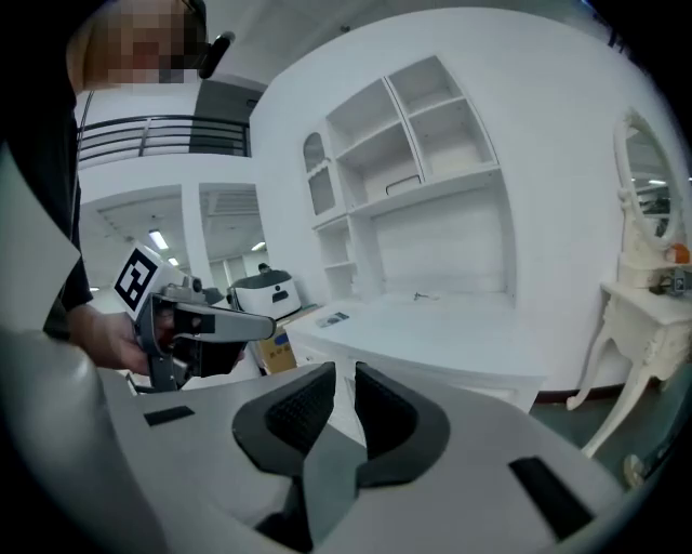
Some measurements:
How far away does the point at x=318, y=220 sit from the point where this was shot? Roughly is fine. about 0.98 m
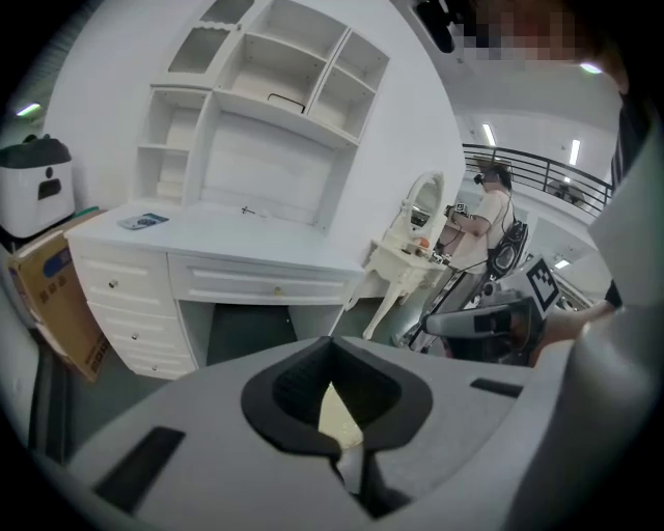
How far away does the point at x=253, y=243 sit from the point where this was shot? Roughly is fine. about 0.44 m
